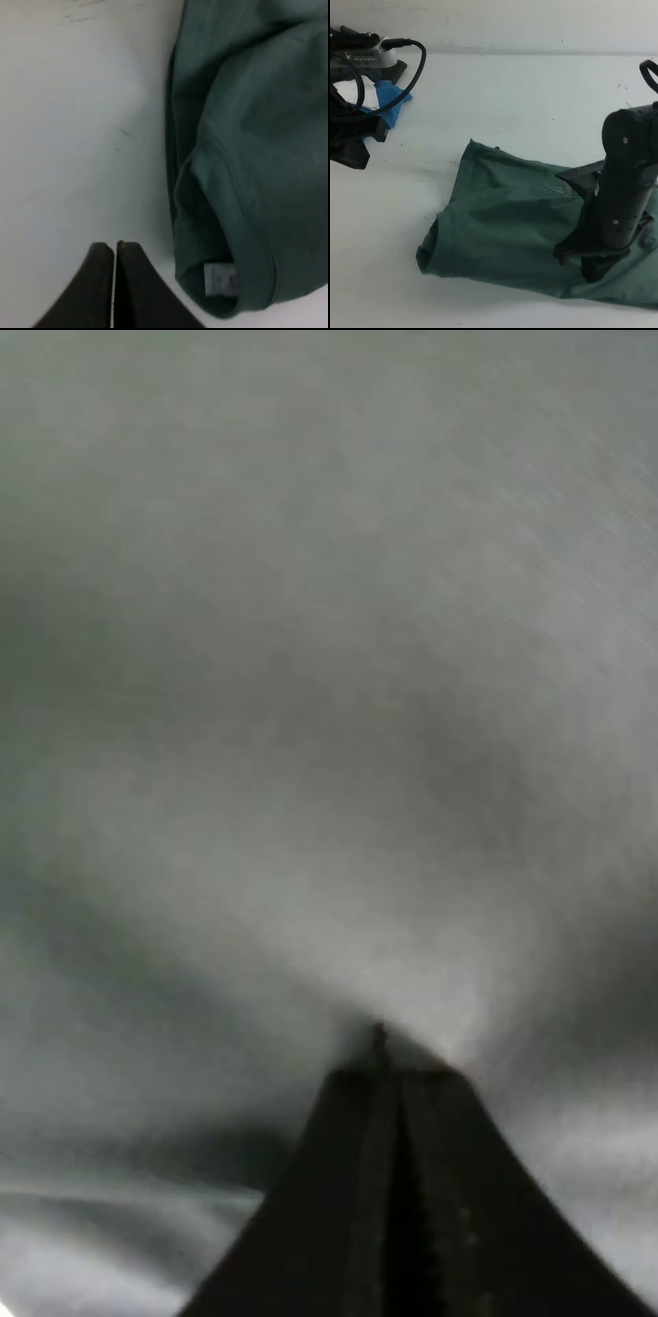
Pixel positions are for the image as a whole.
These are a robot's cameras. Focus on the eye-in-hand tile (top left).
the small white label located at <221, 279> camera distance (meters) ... 0.26
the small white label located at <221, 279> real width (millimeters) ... 20
